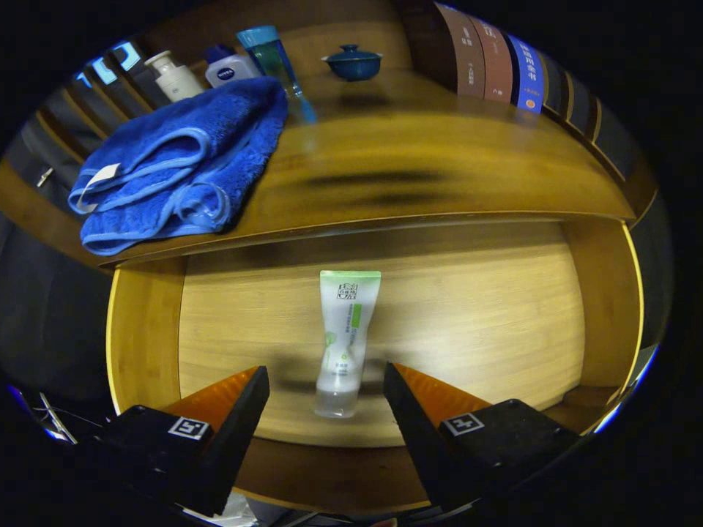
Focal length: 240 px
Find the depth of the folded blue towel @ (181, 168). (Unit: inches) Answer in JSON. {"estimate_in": 4.1}
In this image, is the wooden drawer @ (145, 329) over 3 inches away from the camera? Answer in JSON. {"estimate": true}
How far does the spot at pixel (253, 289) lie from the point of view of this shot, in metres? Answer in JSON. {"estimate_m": 0.222}
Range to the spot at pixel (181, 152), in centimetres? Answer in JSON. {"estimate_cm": 10.3}
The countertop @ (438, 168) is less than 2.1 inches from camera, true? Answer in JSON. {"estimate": false}
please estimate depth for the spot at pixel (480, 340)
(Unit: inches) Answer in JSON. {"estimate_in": 7.0}
